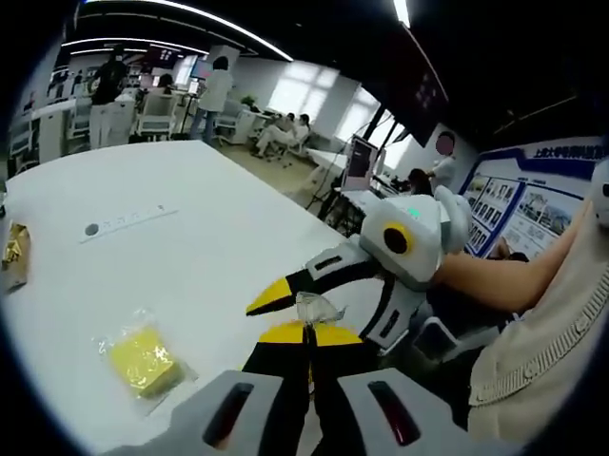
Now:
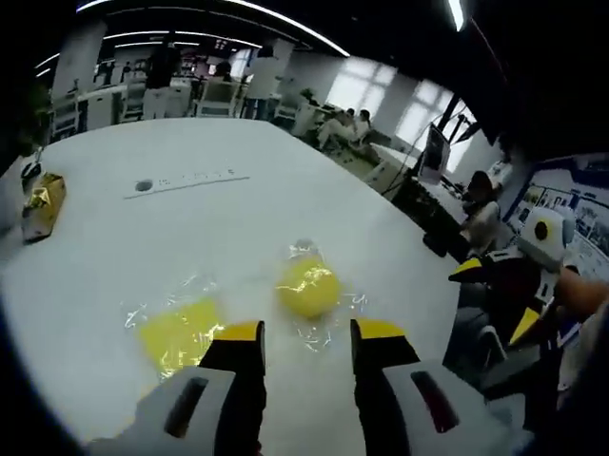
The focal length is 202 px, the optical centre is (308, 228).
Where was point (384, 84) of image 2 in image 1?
[326, 86]
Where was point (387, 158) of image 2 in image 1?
[323, 163]
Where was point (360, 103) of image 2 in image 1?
[300, 106]
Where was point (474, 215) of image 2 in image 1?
hidden
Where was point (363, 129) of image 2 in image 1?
[302, 133]
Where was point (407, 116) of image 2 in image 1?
[347, 117]
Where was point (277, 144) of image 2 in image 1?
[206, 168]
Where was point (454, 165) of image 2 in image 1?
[395, 161]
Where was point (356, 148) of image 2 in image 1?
[296, 152]
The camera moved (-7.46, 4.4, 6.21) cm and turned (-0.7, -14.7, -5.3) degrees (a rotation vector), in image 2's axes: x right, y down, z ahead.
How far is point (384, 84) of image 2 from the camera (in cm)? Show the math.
Match in image 1: (326, 86)
Lens distortion: too large to triangulate
Depth by eye ≈ 372.2 cm
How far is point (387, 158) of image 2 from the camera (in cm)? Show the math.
Match in image 1: (323, 163)
Lens distortion: too large to triangulate
Depth by eye ≈ 187.8 cm
